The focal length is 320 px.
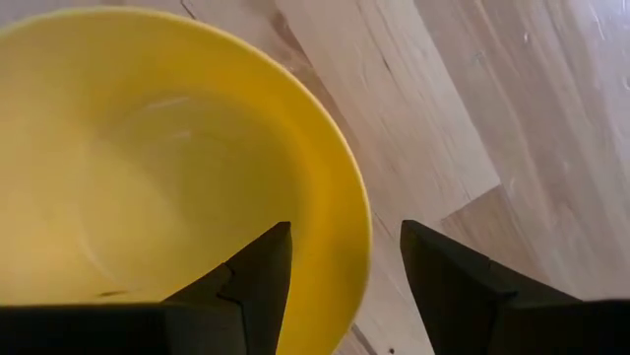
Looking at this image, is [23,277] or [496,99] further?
[496,99]

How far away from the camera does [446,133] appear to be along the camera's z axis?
133mm

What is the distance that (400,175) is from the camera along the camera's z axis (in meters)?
0.14

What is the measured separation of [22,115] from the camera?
92mm

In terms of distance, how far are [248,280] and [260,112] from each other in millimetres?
70

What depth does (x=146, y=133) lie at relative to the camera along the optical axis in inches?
4.77

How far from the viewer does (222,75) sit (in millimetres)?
104

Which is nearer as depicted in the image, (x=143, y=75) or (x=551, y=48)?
(x=143, y=75)

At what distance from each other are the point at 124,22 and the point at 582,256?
20.7 cm

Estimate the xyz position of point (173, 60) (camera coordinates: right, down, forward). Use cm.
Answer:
(-4.4, -3.6, 9.8)

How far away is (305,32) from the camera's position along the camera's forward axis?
0.392 ft

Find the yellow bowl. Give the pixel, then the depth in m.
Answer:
[148, 169], 0.125 m

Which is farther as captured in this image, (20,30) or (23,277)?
(23,277)

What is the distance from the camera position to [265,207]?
0.13m

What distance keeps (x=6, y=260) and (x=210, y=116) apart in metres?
0.08

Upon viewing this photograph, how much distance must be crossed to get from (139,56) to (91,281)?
90 mm

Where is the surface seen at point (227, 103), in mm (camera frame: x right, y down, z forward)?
(-33, -28, 118)

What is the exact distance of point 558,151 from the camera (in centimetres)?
13.9
